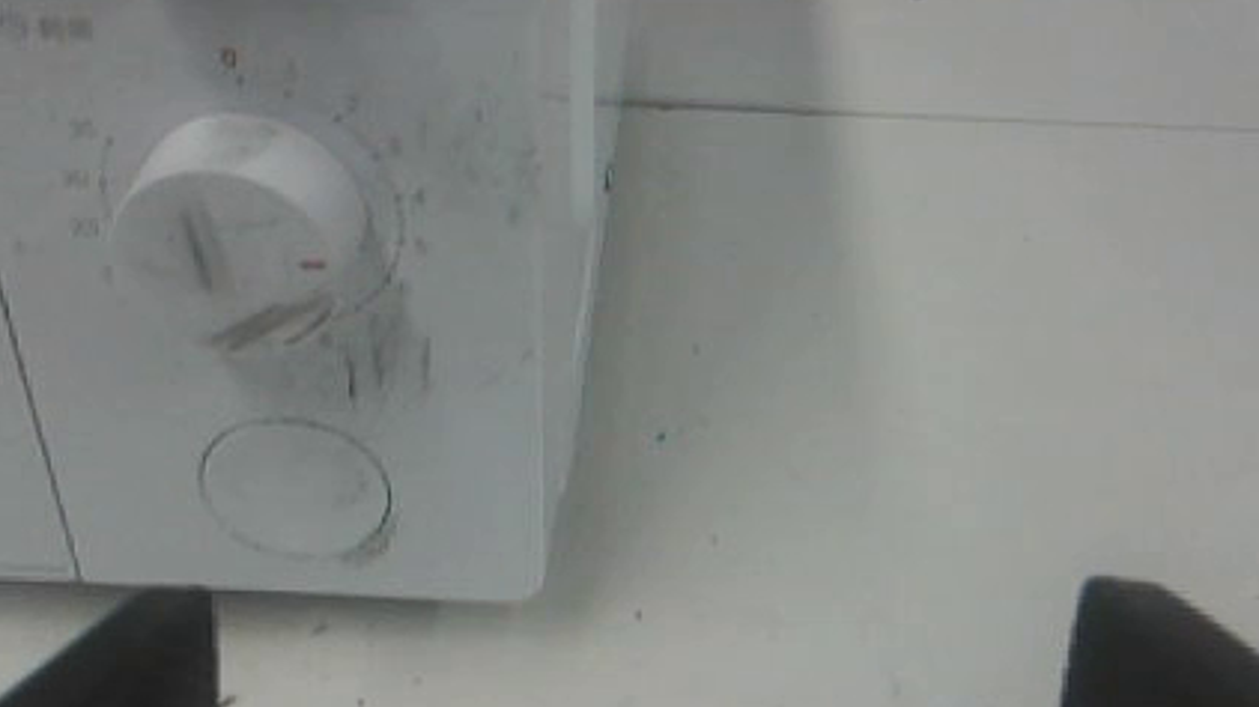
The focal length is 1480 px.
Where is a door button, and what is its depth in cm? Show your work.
Position in the image: (299, 490)
Endpoints: (200, 469), (388, 507)
Apparent size = √((388 − 200)² + (507 − 469)²) = 192 px
Real size ≈ 3.5 cm
Depth = focal length × real size ÷ apparent size = 1480 × 3.5 ÷ 192 = 27.0 cm
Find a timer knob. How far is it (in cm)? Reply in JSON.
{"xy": [240, 237], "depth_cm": 23.1}
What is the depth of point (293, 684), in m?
0.30
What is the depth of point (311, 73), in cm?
23.1
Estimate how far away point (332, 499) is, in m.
0.28
